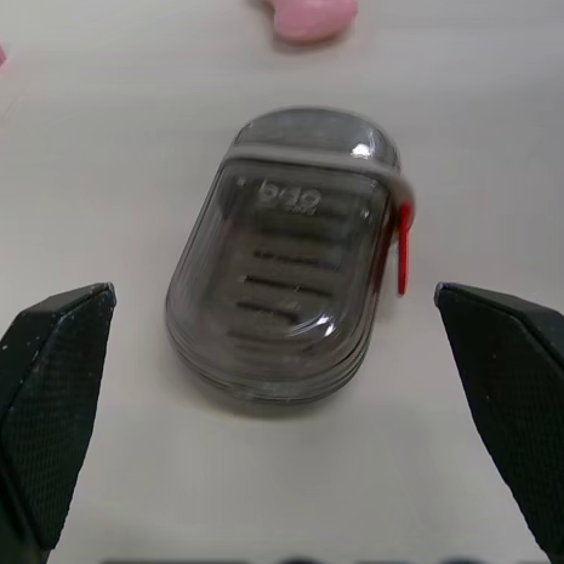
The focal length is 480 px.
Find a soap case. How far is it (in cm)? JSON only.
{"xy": [289, 255], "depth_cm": 15.5}
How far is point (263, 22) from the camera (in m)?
0.31
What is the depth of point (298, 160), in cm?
16.9
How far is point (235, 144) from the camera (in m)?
0.18
